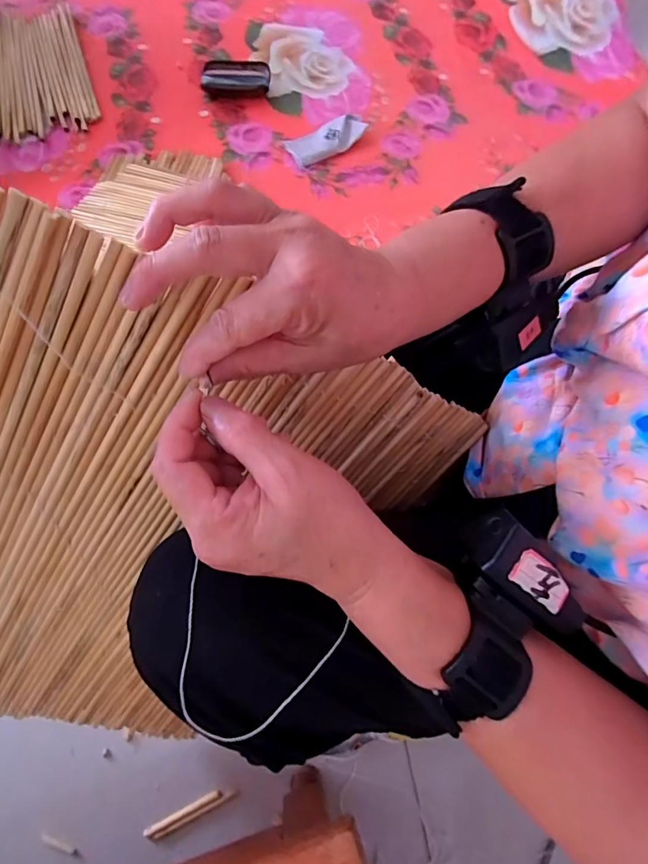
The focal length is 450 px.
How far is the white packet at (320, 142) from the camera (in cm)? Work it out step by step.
Edges: (292, 158), (367, 124)
True size ≈ 18.3 cm
Size in the image = √((367 − 292)² + (158 − 124)²) = 82 px
Distance from the camera = focal length × true size ÷ size in the image = 450 × 18.3 ÷ 82 = 100.4 cm
